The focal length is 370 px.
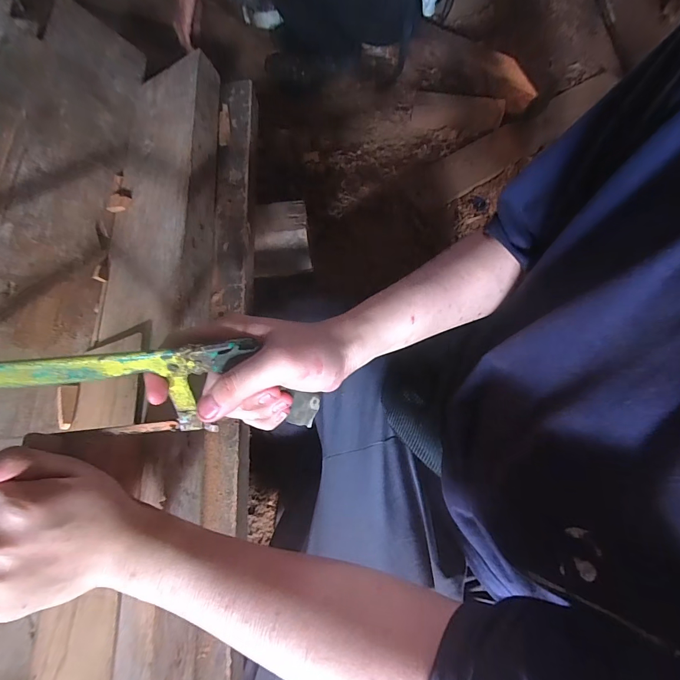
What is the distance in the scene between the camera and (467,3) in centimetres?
105.2

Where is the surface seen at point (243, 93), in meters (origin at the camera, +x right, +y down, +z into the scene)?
(-0.170, -0.432, 0.644)

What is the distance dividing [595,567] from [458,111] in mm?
1031

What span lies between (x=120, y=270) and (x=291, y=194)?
498mm

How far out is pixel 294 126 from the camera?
3.353 ft

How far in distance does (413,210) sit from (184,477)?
75.2 centimetres

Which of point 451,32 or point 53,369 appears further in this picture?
point 451,32

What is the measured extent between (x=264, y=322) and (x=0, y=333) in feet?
1.142

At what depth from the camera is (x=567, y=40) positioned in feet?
3.438

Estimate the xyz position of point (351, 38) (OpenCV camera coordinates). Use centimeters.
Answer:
(3.0, -79.0, 96.2)

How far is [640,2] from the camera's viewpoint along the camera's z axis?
3.582 feet

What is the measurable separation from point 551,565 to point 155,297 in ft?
1.566

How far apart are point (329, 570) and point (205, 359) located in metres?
0.183

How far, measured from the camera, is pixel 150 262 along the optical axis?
47.2 centimetres

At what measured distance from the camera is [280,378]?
0.781 feet

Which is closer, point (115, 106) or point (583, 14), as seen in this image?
point (115, 106)

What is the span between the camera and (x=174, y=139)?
537 millimetres

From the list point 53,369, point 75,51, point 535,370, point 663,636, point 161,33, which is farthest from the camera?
point 161,33

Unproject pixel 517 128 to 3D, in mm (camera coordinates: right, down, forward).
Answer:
(451, -538, 934)

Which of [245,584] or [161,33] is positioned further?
[161,33]

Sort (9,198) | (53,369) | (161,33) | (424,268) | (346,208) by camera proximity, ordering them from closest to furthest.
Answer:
(53,369)
(424,268)
(9,198)
(346,208)
(161,33)

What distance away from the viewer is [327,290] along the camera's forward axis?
76.9 cm

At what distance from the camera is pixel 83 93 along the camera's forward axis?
0.588 metres
